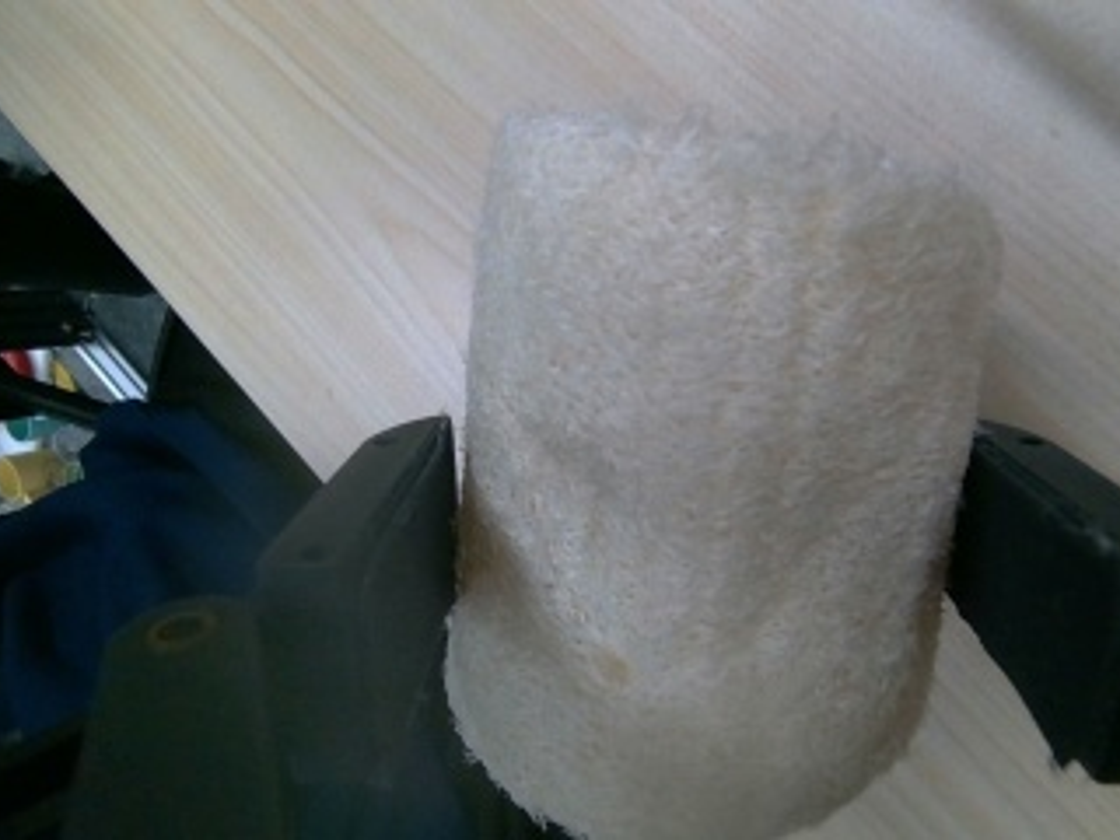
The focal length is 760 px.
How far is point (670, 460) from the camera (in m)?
0.072
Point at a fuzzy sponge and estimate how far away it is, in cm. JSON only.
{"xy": [712, 526], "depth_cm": 7.4}
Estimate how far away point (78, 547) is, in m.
0.338
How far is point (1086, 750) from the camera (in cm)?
7.1
